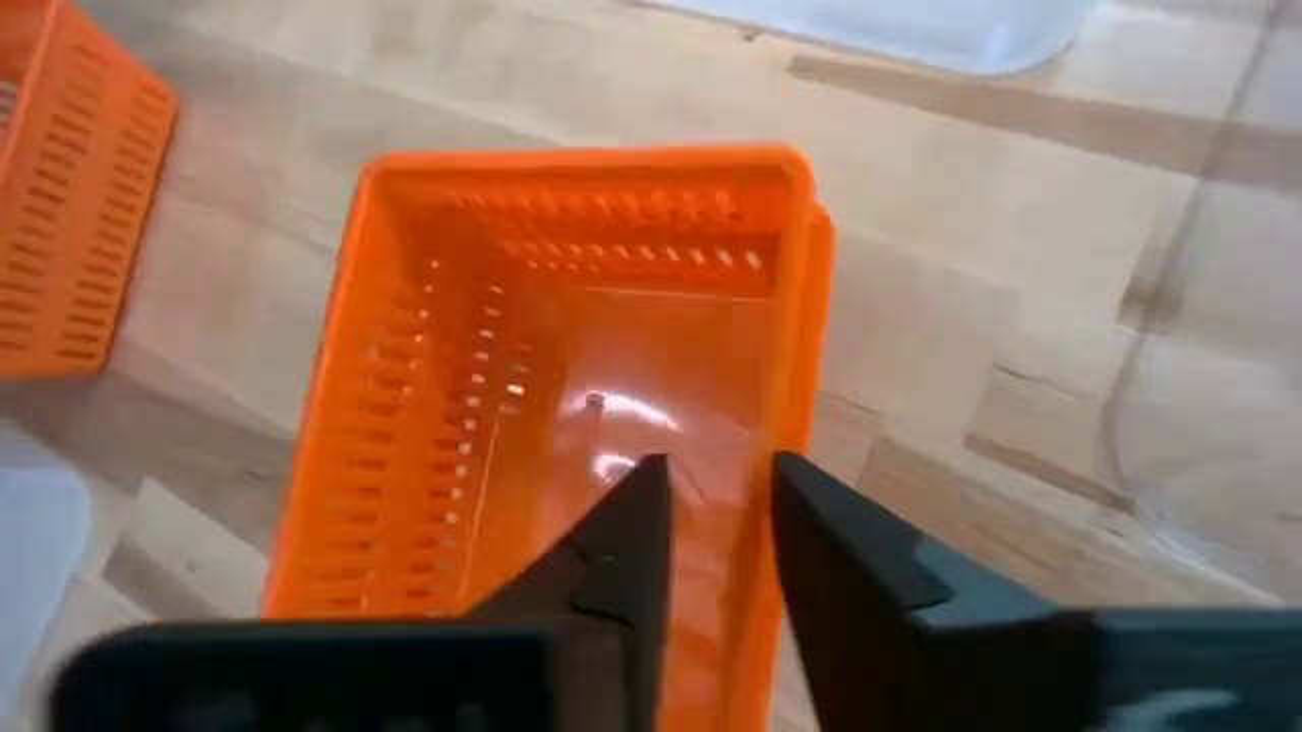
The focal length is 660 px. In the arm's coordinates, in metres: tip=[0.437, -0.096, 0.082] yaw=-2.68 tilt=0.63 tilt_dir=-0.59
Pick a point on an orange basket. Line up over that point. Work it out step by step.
Orange basket: pixel (88, 108)
Spot straight below the gripper: (805, 481)
Gap right in the image ≈ -0.264 m
Gap up in the image ≈ 0.141 m
Image right, in the arm's axes = (cos(yaw), sin(yaw)) = (cos(-2.68), sin(-2.68)) = (-0.895, -0.445)
Image up, in the arm's axes = (-sin(yaw), cos(yaw)) = (0.445, -0.895)
Move = gap right × image right + gap up × image up = -0.264 × (-0.895, -0.445) + 0.141 × (0.445, -0.895) = (0.299, -0.009) m
Target = tip + move = (0.437, -0.096) + (0.299, -0.009) = (0.736, -0.105) m
Length of the move = √(0.299² + (-0.009)²) = 0.299 m
Already lined up (within 0.02 m)? 0.299 ≥ 0.02, so no
